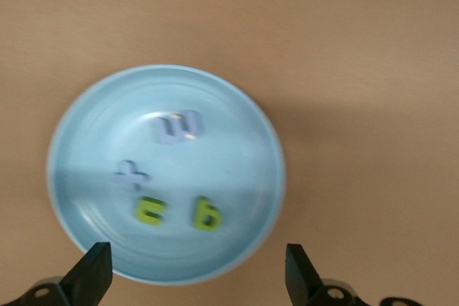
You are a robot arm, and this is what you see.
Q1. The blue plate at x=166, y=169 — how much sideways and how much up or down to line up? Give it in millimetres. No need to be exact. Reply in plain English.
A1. You'd go 37 mm left and 32 mm up.

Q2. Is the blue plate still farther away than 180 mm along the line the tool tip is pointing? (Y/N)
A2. N

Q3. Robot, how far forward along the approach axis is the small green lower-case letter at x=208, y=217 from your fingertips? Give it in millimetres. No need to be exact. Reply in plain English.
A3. Estimated 121 mm.

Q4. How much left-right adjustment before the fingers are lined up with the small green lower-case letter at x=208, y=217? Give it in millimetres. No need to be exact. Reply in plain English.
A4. 2 mm right or so.

